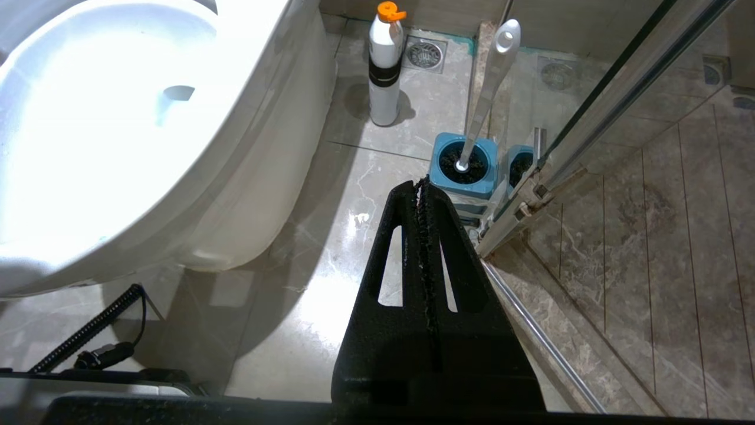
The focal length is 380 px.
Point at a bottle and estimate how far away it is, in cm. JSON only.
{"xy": [386, 31], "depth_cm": 60.1}
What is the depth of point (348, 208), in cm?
75.1
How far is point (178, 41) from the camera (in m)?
0.539
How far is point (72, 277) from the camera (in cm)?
32.3
